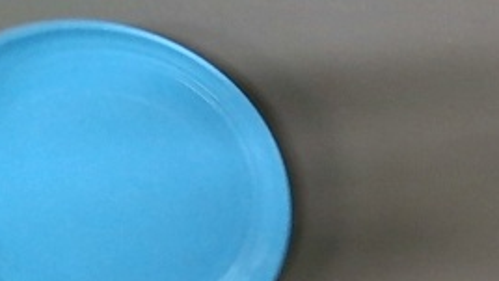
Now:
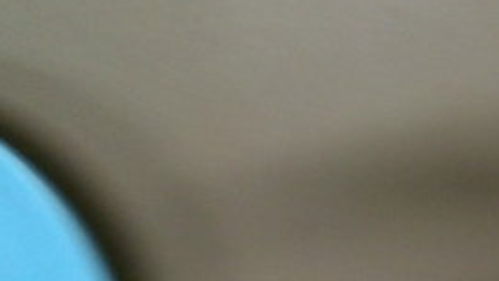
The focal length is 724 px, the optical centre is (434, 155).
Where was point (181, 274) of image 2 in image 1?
[314, 185]
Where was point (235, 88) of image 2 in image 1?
[371, 83]
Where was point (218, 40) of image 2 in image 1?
[367, 54]
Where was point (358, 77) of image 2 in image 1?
[442, 89]
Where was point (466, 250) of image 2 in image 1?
[480, 194]
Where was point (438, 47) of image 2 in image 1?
[489, 81]
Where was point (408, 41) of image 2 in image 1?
[474, 75]
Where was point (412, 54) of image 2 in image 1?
[475, 83]
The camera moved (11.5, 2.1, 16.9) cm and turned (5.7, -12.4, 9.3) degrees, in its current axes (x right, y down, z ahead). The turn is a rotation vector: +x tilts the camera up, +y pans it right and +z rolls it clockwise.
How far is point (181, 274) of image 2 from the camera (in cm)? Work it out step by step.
In image 1: (314, 185)
Lens distortion: small
Corrected for the turn = (314, 185) rotated by (-5.7, 12.4, -9.3) degrees = (483, 263)
Shift in x = 483 - 181 = 302 px
Pixels from centre = 483 - 434 = 49 px
Depth = (focal length · move right - pixels from centre · move ahead) / shift = (724 · 11.5 - 49 · 16.9) / 302 = (8326 - 828.1) / 302 = 7497.9 / 302 = 24.8 cm
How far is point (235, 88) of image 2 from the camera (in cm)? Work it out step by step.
In image 1: (371, 83)
Lens distortion: small
Corrected for the turn = (371, 83) rotated by (-5.7, 12.4, -9.3) degrees = (523, 153)
Shift in x = 523 - 235 = 288 px
Pixels from centre = 523 - 434 = 89 px
Depth = (focal length · move right - pixels from centre · move ahead) / shift = (724 · 11.5 - 89 · 16.9) / 288 = (8326 - 1504.1) / 288 = 6821.9 / 288 = 23.7 cm
